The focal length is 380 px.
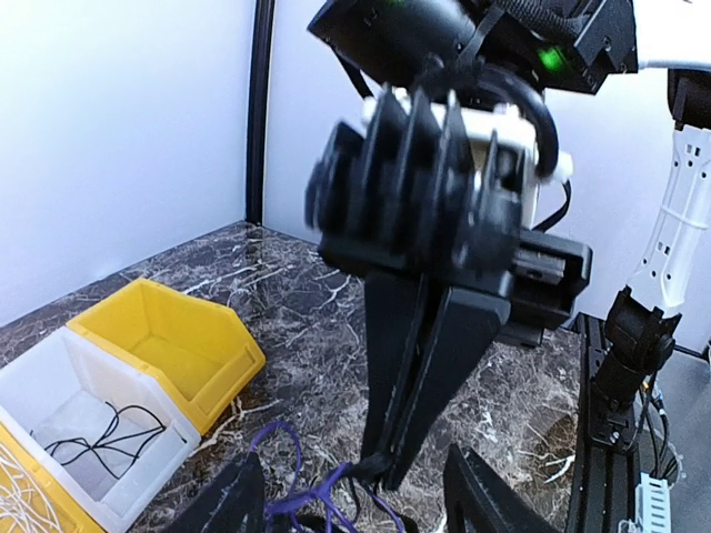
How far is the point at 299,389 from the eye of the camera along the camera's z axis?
1.295ft

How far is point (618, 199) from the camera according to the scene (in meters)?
0.498

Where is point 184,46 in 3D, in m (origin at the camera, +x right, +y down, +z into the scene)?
(-0.292, -0.402, 0.567)

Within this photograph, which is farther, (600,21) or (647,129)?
(647,129)

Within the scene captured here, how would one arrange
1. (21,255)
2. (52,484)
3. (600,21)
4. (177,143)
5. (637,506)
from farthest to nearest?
(177,143)
(21,255)
(637,506)
(52,484)
(600,21)

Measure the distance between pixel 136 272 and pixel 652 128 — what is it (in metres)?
0.871

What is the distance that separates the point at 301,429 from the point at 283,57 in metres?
0.711

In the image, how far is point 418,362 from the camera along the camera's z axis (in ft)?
0.404

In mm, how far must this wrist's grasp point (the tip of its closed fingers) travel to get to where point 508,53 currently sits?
174

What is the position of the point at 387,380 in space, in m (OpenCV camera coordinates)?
(0.014, 0.037, 0.123)

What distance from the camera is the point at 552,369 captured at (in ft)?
1.481

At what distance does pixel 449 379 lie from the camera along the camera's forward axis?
11.6cm

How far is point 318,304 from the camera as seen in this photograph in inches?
21.58

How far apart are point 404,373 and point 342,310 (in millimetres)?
423

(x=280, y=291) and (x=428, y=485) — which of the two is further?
(x=280, y=291)

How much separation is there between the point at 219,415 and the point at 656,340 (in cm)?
46.1

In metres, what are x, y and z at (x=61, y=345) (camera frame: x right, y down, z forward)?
(-0.285, 0.078, 0.302)

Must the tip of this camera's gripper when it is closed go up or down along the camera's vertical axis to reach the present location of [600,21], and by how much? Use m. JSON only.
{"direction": "up", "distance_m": 0.164}

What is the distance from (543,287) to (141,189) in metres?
0.662

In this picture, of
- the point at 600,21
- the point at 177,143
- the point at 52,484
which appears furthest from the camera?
the point at 177,143

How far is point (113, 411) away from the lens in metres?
0.318

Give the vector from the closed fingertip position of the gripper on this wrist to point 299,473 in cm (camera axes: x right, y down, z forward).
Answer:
(-4.3, 12.6, 20.7)

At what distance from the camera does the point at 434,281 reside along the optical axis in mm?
121

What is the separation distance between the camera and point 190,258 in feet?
2.087

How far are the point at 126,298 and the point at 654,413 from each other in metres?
0.664

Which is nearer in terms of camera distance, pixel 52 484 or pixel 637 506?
pixel 52 484

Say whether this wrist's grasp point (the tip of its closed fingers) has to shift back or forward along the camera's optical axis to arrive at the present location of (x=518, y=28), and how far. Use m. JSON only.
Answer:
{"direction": "forward", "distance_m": 0.040}
